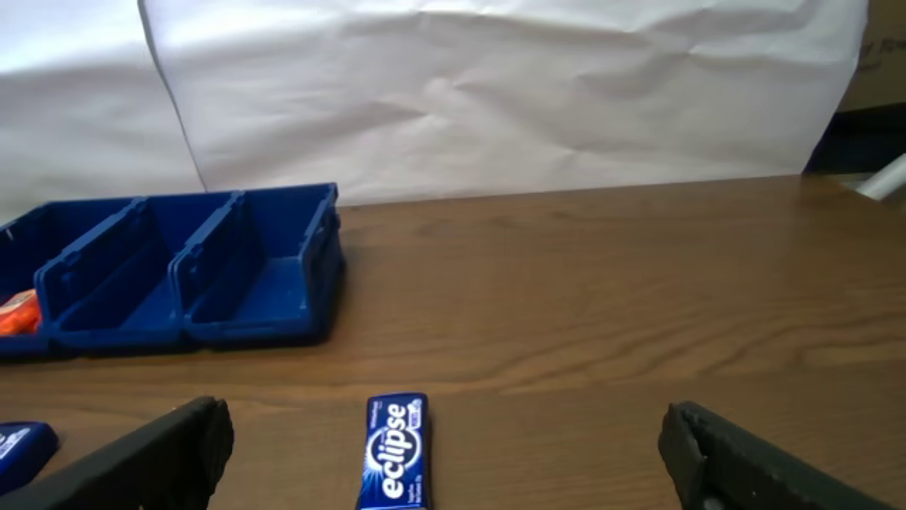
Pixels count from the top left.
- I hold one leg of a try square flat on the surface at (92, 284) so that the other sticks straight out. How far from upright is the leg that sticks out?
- ~88 degrees
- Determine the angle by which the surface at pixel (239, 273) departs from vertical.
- ~2 degrees
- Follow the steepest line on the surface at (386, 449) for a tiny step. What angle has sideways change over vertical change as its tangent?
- ~89 degrees
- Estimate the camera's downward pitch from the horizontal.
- ~30 degrees
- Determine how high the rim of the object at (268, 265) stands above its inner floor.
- ~8 centimetres
